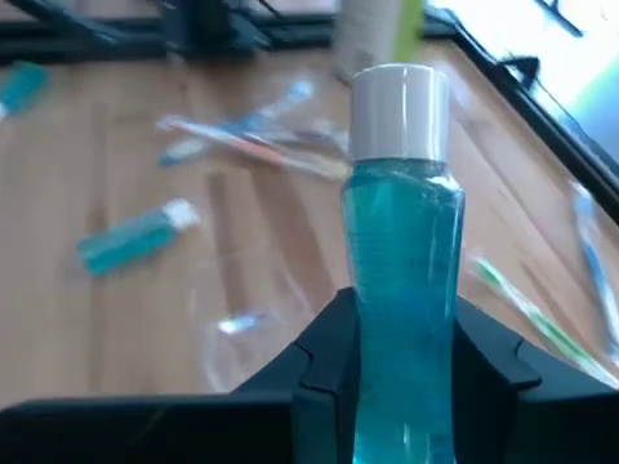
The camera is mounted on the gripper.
Planning a pinch grasp on the white cap located at 399,129: how wide is it? Report lengths in centimeters.
Somewhere near 2.1 cm.
Which is further off, the green toothbrush located at 490,276 or the white cap located at 399,129?
Farther: the green toothbrush
For this image, determine the depth of the bottle located at 401,200. Report lengths in centimeters.
8.4 cm from the camera.
